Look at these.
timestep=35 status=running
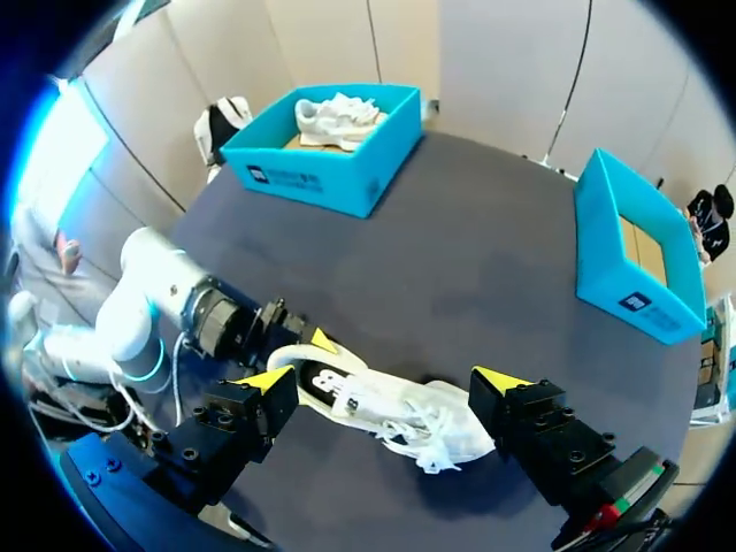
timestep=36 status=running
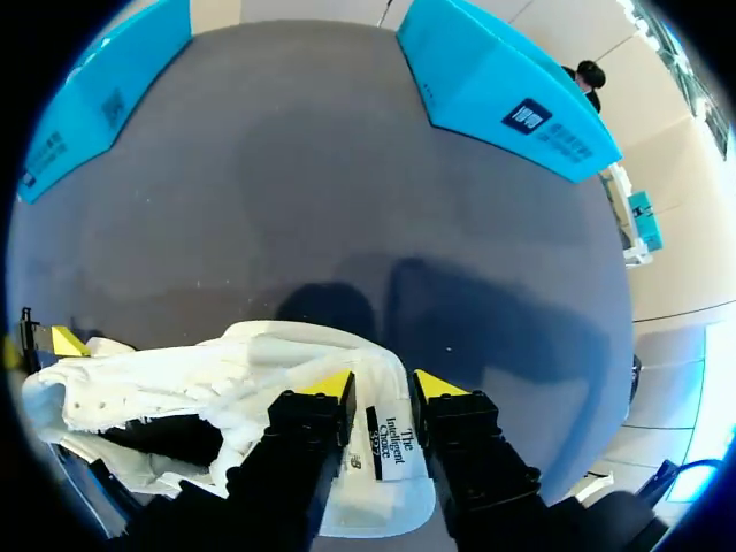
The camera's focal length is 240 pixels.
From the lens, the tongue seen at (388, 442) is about 10.4 centimeters away.
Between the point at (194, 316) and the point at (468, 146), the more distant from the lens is the point at (468, 146).
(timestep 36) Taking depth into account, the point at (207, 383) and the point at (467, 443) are 14.3 centimeters apart.
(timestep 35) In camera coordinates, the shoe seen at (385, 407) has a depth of 21.9 centimeters.
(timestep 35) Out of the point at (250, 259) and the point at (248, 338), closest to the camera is the point at (248, 338).
